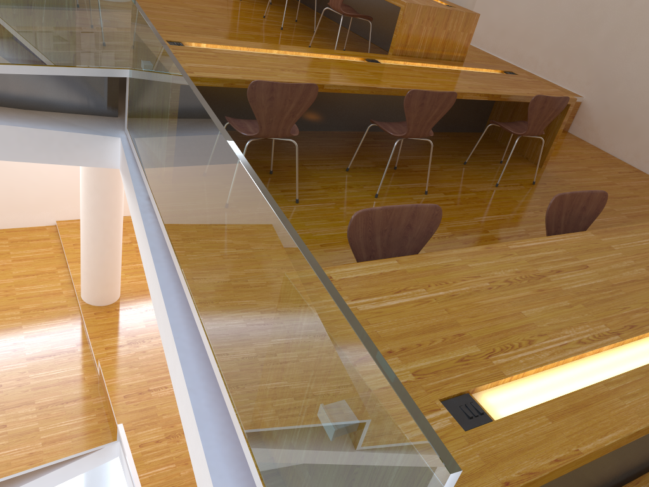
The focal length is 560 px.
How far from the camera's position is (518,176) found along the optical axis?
4.40m

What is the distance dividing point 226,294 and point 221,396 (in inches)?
23.1

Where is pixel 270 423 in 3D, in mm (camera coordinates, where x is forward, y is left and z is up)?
(1589, 151, -510)

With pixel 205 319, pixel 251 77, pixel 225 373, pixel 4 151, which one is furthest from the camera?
pixel 4 151

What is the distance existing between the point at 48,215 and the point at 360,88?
5.74 m

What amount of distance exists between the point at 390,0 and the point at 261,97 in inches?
80.0

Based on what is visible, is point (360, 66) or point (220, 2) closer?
point (360, 66)

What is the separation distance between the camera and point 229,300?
187 centimetres

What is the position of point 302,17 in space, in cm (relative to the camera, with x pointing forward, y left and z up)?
(598, 24, 241)

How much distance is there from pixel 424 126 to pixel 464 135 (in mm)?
1719

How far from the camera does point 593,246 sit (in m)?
2.14

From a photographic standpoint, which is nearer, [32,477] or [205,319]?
[205,319]

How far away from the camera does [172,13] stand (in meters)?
4.84

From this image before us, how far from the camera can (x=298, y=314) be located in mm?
1380

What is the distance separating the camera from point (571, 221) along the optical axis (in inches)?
95.2

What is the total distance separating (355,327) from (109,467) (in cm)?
820

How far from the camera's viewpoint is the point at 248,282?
66.6 inches

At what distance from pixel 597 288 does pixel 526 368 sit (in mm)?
609

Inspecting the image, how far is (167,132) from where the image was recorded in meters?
2.57

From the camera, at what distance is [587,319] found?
1.69 metres

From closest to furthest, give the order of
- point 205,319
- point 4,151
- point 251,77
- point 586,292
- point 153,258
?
point 586,292
point 205,319
point 153,258
point 251,77
point 4,151

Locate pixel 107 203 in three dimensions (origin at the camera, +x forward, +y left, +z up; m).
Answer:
(5.74, 2.22, 0.41)

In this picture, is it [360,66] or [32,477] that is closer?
[360,66]
